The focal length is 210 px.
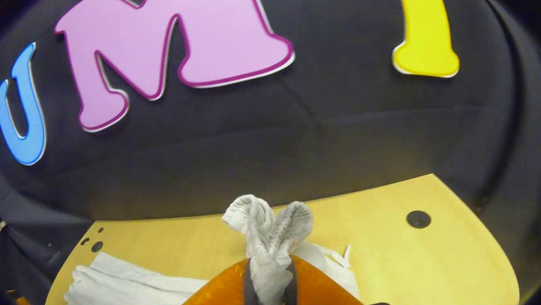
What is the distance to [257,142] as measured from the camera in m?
0.43

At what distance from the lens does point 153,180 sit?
18.08 inches

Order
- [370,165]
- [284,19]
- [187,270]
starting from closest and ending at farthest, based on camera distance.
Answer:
[284,19], [187,270], [370,165]

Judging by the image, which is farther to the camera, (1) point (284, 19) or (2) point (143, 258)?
(2) point (143, 258)

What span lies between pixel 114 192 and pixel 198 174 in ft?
0.95

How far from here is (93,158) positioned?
40.7 cm

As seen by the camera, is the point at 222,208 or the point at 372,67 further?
the point at 222,208

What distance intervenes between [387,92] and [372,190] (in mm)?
297

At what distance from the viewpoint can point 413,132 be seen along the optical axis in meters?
0.43

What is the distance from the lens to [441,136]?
44.4cm

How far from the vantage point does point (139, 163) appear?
43.4 cm

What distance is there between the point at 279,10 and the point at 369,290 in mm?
545

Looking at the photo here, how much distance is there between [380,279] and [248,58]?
0.49m

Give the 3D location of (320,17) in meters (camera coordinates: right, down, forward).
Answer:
(0.085, -0.266, 0.281)

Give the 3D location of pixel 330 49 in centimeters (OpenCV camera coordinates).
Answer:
(10.6, -21.0, 32.0)

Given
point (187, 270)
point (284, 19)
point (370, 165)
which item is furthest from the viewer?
point (370, 165)

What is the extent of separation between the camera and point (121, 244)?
440 millimetres

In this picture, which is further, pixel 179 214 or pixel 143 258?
pixel 179 214

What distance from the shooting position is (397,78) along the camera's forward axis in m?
0.35

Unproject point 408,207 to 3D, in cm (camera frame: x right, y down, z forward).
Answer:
(34.1, 14.6, 41.7)

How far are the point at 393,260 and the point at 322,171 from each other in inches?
11.10

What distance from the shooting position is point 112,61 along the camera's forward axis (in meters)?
0.27

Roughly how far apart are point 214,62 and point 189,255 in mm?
454
